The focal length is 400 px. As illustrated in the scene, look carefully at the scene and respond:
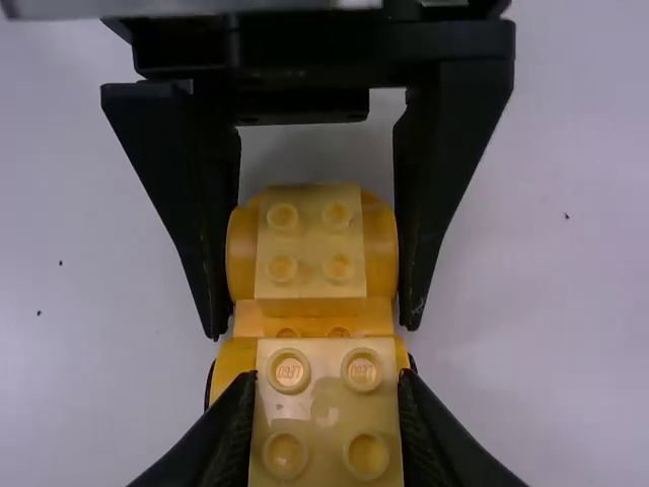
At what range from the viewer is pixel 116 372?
0.462ft

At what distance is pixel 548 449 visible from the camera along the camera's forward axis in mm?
128

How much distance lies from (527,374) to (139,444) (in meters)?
0.134

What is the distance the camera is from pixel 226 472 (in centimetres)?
7.1

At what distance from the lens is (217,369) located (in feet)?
0.360

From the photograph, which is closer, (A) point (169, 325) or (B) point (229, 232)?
(B) point (229, 232)

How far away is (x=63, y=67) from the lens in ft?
0.683

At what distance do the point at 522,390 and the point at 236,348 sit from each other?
3.87 inches

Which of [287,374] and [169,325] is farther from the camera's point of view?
[169,325]

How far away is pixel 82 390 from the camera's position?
0.138 metres

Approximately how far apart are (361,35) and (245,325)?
0.086m

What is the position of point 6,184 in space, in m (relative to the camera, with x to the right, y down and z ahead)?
(-0.143, -0.029, 0.176)

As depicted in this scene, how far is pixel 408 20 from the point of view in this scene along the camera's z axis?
9.3 cm

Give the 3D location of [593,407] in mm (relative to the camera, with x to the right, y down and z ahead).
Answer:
(91, 54, 134)

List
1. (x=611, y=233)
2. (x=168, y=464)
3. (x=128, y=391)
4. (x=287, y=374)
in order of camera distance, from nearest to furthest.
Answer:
1. (x=168, y=464)
2. (x=287, y=374)
3. (x=128, y=391)
4. (x=611, y=233)

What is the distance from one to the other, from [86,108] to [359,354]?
18.9 centimetres

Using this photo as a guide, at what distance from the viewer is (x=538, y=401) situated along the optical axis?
13.5 cm
